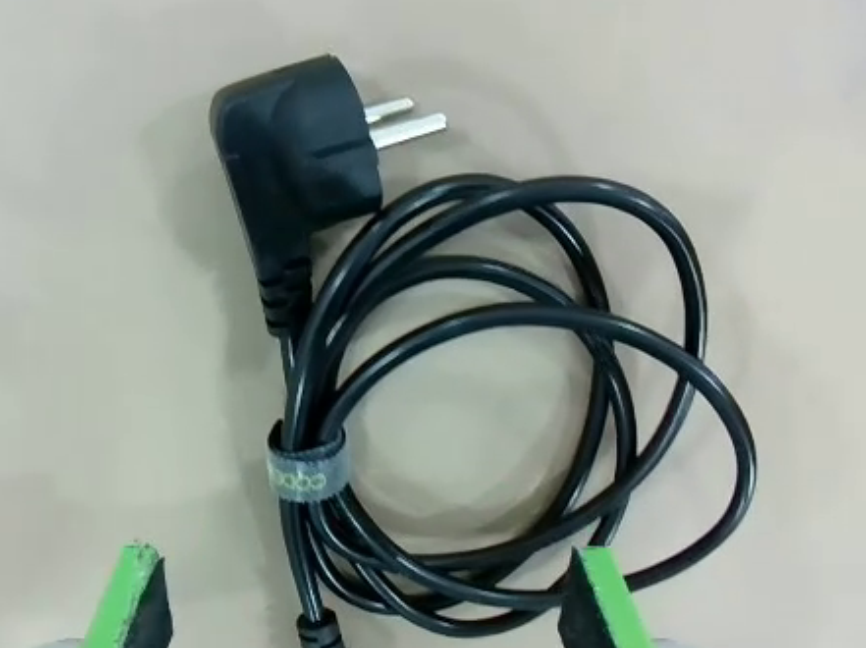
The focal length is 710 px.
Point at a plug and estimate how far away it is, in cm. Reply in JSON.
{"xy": [299, 140], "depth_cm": 13.9}
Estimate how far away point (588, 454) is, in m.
0.20
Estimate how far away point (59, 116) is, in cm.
15.7
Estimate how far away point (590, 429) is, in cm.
19.5
